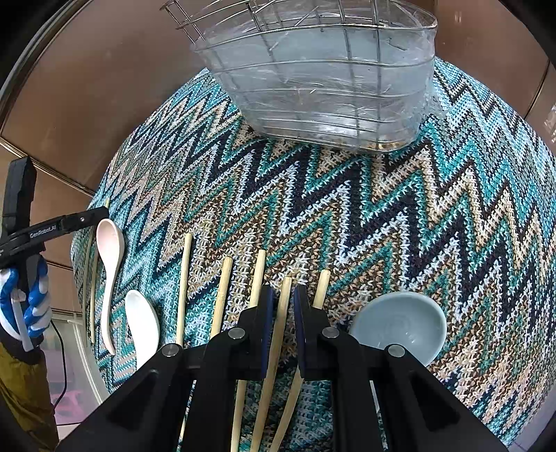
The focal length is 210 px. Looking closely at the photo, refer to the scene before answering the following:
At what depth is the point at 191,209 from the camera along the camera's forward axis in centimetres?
16.3

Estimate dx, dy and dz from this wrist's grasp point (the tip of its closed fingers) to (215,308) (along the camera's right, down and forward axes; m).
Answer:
(-0.045, 0.011, 0.001)

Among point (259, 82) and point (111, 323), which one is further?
point (111, 323)

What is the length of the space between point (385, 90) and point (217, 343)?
13.2 centimetres

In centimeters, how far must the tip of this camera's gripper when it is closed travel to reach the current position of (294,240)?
3.5

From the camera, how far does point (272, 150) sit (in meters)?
0.16

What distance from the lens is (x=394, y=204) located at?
11.8 centimetres

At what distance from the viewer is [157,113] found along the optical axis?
244 millimetres

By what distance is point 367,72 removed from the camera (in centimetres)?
7.0

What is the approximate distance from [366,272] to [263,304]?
59 millimetres

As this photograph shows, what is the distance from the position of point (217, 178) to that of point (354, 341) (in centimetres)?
15.2

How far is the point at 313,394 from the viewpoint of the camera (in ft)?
0.33

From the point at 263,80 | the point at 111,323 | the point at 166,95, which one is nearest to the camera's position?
the point at 263,80

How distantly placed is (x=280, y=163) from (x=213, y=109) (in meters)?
0.13

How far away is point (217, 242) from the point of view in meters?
0.15

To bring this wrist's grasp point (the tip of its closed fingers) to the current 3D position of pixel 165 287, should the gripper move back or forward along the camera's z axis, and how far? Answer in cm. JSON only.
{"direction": "forward", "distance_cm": 2.2}

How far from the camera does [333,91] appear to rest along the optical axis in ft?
0.30

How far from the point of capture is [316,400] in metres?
0.10

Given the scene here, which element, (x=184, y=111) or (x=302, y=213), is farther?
(x=184, y=111)

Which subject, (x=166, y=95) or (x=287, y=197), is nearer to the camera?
(x=287, y=197)

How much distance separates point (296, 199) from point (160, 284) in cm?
12.8

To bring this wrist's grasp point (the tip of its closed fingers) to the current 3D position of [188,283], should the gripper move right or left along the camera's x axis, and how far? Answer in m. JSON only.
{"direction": "left", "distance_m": 0.070}

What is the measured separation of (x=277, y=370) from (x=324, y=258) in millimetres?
74

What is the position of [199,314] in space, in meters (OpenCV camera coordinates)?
(-0.059, 0.054, 0.136)

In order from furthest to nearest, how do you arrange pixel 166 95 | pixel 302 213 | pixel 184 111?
pixel 166 95 → pixel 184 111 → pixel 302 213

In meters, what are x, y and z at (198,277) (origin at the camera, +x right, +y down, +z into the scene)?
(-0.061, 0.029, 0.144)

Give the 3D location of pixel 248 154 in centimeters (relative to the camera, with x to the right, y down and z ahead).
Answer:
(-2.7, -6.6, 16.2)
